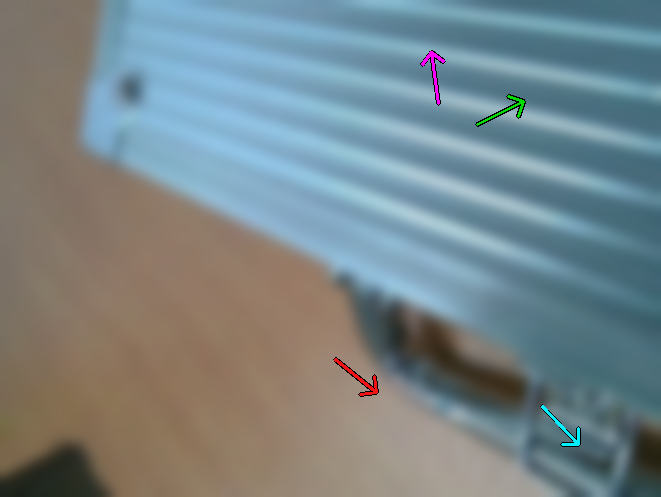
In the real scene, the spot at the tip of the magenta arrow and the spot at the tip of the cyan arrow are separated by 7.9 cm, point to point.
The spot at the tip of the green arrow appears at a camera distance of 6.1 cm.
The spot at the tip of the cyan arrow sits 10.7 cm from the camera.
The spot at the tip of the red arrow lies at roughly 15.6 cm from the camera.
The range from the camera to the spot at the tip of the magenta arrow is 6.8 cm.
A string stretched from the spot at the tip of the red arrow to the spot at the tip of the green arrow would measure 10.9 cm.
